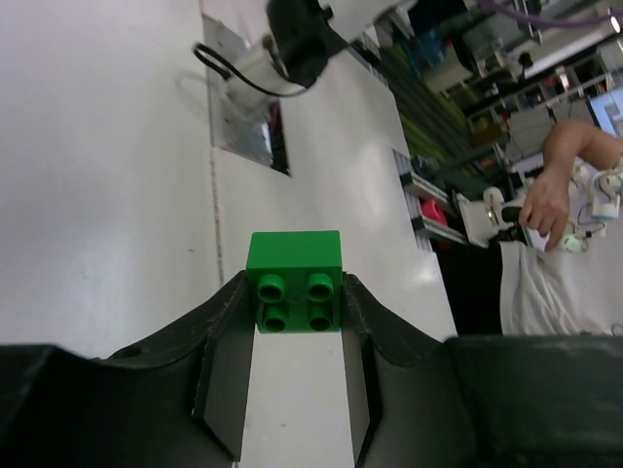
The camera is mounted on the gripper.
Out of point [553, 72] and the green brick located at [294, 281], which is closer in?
In the comparison between point [553, 72] and the green brick located at [294, 281], the closer to the camera is the green brick located at [294, 281].
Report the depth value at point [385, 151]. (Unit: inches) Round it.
The range from the camera to point [385, 151] is 33 inches.
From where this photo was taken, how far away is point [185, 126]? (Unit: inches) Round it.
The range from the camera to point [185, 126] is 16 inches.
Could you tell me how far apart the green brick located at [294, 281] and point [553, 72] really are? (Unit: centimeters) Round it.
The distance separating the green brick located at [294, 281] and point [553, 72] is roughly 596 centimeters.
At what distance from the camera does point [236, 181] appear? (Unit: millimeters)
Point [236, 181] appears at a camera distance of 440 millimeters.
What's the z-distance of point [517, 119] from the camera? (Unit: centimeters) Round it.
Point [517, 119] sits 327 centimeters from the camera.
